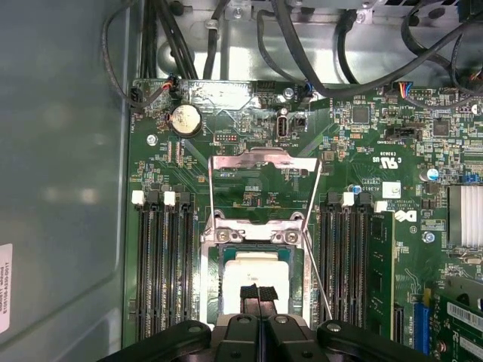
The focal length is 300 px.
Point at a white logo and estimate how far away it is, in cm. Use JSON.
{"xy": [410, 216], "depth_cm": 21.0}
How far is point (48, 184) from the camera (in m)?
0.13
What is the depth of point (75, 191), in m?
0.15
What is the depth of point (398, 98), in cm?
21.4
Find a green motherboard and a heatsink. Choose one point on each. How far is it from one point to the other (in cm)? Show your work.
Green motherboard: pixel (391, 156), depth ≈ 21.2 cm
Heatsink: pixel (465, 199), depth ≈ 20.1 cm
Gap in the image plane ≈ 5.5 cm
Depth gap = 21.2 − 20.1 = 1.1 cm
Straight-line distance = √(gap in the image plane² + depth gap²) = √(5.5² + 1.1²) = 5.6 cm
